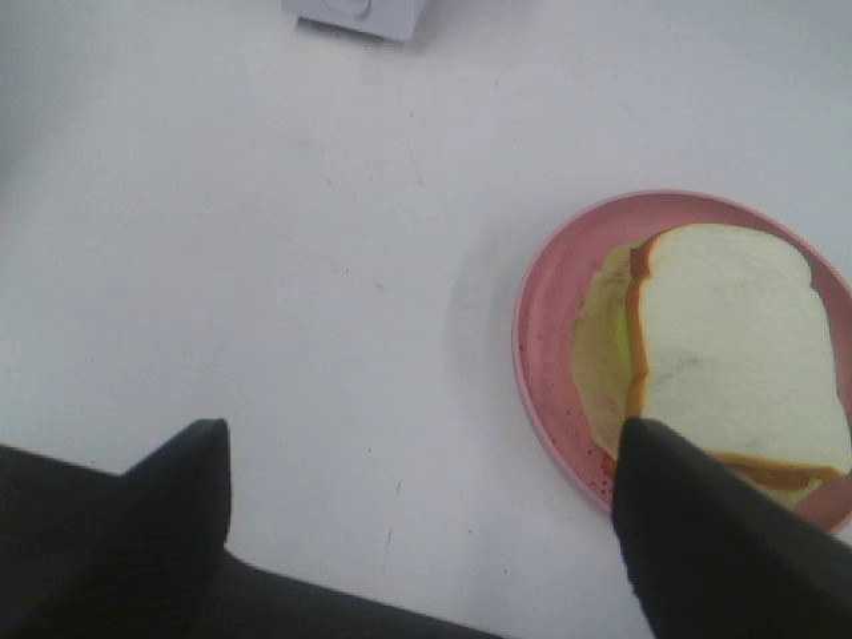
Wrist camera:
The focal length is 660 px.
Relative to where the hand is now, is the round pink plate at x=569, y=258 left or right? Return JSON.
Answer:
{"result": "right"}
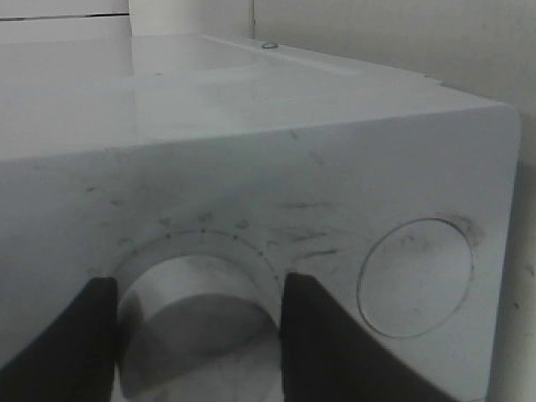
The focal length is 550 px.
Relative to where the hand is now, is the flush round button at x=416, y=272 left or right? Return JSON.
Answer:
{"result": "right"}
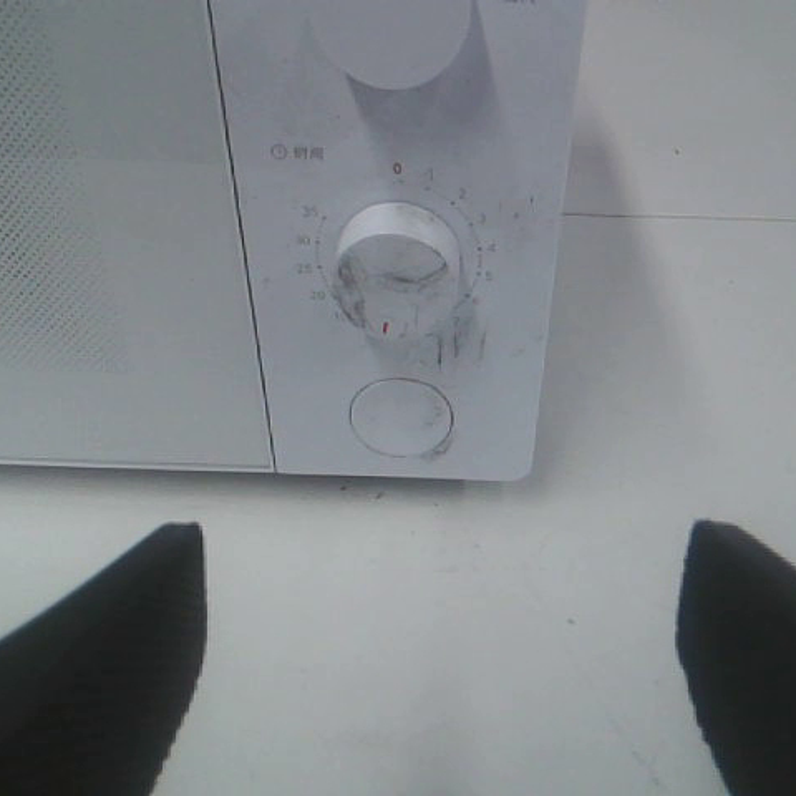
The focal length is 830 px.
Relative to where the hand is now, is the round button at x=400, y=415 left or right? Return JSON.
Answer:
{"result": "left"}
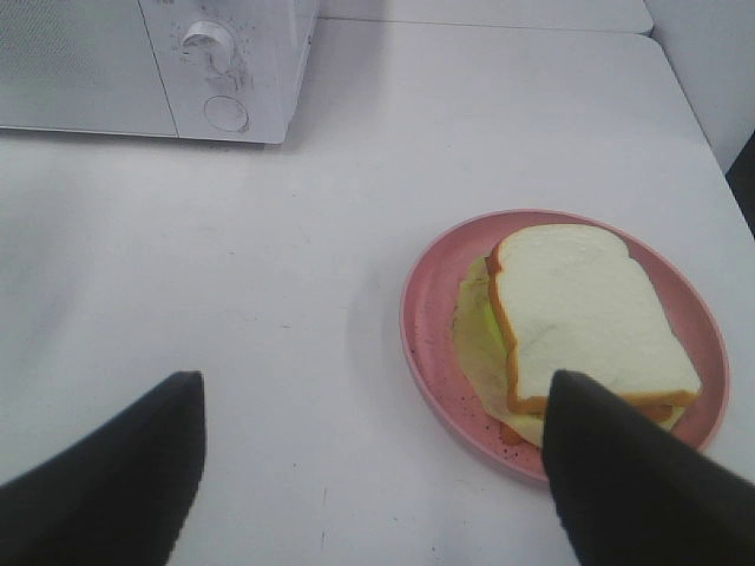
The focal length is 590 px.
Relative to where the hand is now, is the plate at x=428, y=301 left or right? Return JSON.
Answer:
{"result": "right"}
